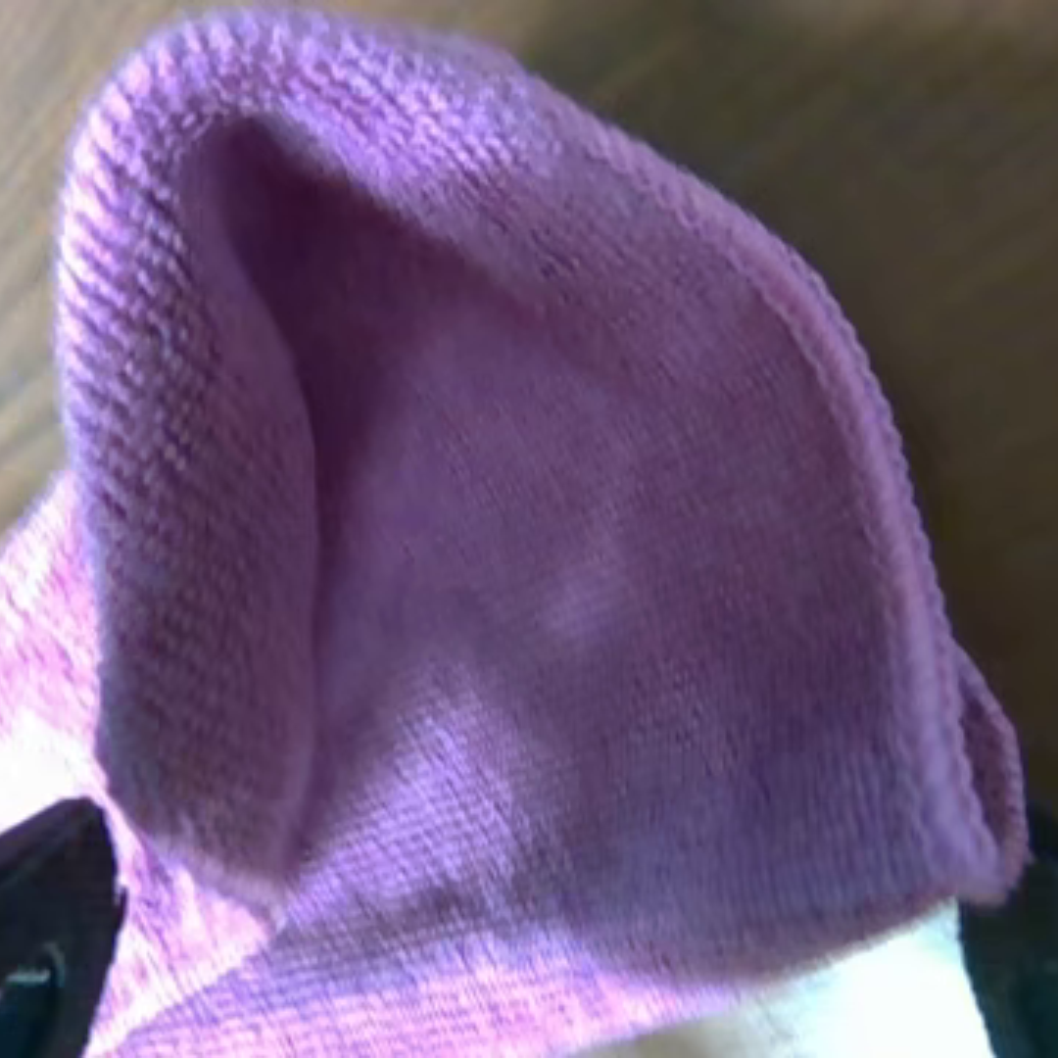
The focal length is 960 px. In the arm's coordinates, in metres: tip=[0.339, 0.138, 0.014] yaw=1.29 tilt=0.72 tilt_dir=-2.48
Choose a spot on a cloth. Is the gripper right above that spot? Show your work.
Cloth: at (454, 618)
Spot straight below the gripper: (583, 842)
Error right in the image: about -0.018 m
Error up in the image: about 0.024 m
Image right, in the arm's axes = (cos(yaw), sin(yaw)) = (cos(1.29), sin(1.29)) = (0.277, 0.961)
Image up, in the arm's axes = (-sin(yaw), cos(yaw)) = (-0.961, 0.277)
Move = error right * image right + error up * image up = -0.018 * (0.277, 0.961) + 0.024 * (-0.961, 0.277) = (-0.028, -0.011) m
Goal = tip + move = (0.339, 0.138) + (-0.028, -0.011) = (0.311, 0.127) m
Distance to move = sqrt((-0.028)^2 + (-0.011)^2) = 0.030 m
Lined up (within 0.02 m)? 0.030 >= 0.02, so no
